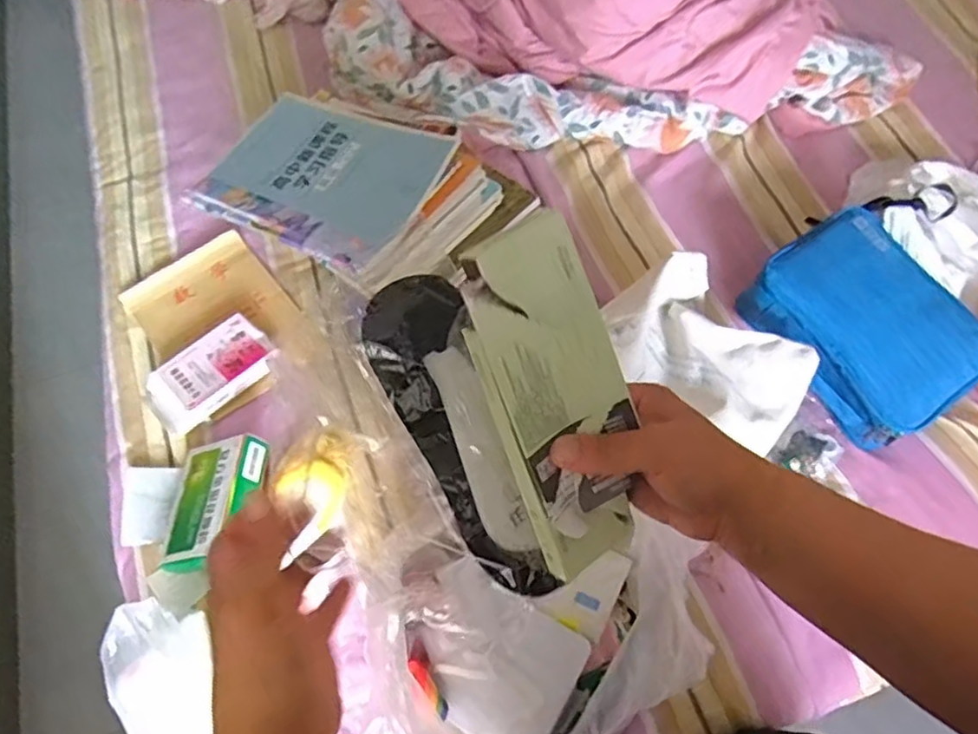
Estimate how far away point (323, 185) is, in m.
0.82
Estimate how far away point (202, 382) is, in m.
0.86
